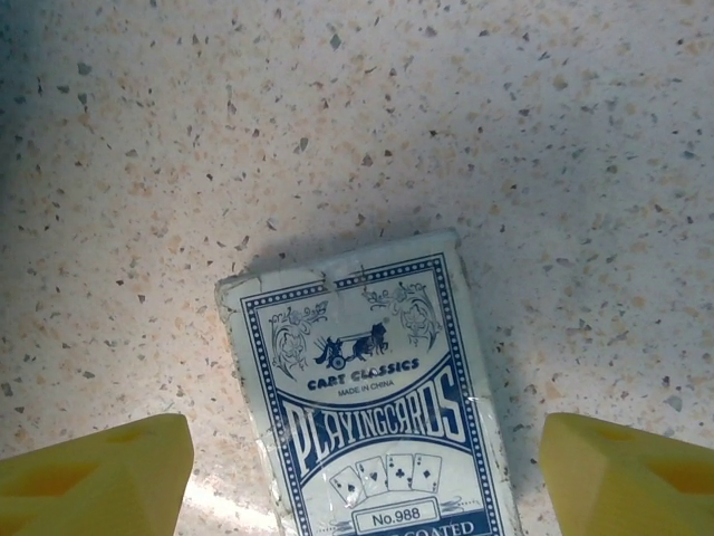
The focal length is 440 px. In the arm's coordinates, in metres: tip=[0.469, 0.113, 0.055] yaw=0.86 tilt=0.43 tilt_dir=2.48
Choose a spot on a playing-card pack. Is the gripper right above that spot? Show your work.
Playing-card pack: pixel (358, 351)
Where the gripper would land: (366, 400)
Error right in the picture ≈ -0.002 m
Error up in the picture ≈ 0.013 m
Picture right, in the arm's axes = (cos(yaw), sin(yaw)) = (cos(0.86), sin(0.86)) = (0.652, 0.758)
Picture up, in the arm's axes = (-sin(yaw), cos(yaw)) = (-0.758, 0.652)
Move = error right × picture right + error up × picture up = -0.002 × (0.652, 0.758) + 0.013 × (-0.758, 0.652) = (-0.011, 0.007) m
Goal = tip + move = (0.469, 0.113) + (-0.011, 0.007) = (0.458, 0.120) m
Distance to move = √((-0.011)² + 0.007²) = 0.013 m
Lined up (within 0.02 m)? 0.013 < 0.02, so yes
